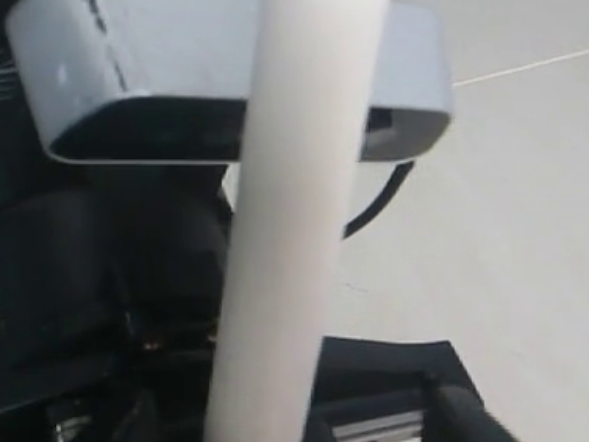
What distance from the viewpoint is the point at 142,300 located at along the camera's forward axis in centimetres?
14.7

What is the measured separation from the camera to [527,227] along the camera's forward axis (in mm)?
563

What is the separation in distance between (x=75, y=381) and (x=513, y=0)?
0.863 meters

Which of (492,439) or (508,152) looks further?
(508,152)

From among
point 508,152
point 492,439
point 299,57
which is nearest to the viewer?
point 299,57

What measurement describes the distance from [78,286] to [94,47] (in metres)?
0.054

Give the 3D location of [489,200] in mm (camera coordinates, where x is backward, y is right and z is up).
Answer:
(-597, 150, 16)

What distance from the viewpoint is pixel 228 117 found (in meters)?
0.128

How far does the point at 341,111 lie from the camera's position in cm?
7.1

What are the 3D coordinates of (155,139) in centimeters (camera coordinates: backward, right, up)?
(-12.8, -2.3, 1.4)

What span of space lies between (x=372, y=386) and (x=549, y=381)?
0.329 metres

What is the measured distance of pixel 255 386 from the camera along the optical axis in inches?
3.26

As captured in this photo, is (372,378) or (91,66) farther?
(372,378)

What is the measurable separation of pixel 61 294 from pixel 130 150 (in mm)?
38

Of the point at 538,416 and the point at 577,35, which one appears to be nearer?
the point at 538,416

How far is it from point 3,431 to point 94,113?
0.202 feet

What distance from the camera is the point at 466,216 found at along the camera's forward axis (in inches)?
23.03

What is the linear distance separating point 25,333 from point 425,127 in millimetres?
88

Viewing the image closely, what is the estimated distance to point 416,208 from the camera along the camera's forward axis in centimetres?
60.5

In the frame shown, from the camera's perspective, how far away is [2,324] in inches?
6.00

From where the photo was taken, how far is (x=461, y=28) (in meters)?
0.863

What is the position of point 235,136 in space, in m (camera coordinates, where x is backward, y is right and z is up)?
(-0.135, -0.010, 0.015)

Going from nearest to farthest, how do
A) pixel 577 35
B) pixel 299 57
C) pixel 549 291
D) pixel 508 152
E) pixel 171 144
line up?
pixel 299 57 < pixel 171 144 < pixel 549 291 < pixel 508 152 < pixel 577 35
